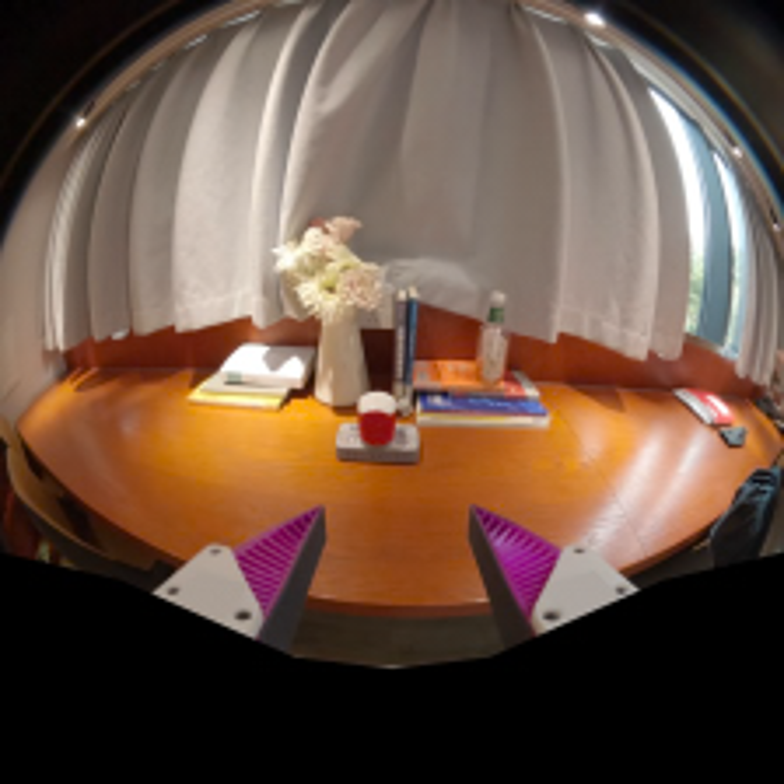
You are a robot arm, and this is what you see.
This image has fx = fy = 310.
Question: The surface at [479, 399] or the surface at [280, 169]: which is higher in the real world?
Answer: The surface at [280, 169] is higher.

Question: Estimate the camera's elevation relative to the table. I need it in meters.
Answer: It's 0.342 m up.

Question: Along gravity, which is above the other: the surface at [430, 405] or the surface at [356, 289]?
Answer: It's the surface at [356, 289].

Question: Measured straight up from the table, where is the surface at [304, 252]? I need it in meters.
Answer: Its height is 0.329 m.

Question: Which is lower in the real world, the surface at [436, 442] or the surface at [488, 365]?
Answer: The surface at [436, 442] is lower.

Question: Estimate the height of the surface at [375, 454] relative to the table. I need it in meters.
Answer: Its height is 0.017 m.

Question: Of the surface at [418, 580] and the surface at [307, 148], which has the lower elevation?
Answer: The surface at [418, 580] is lower.

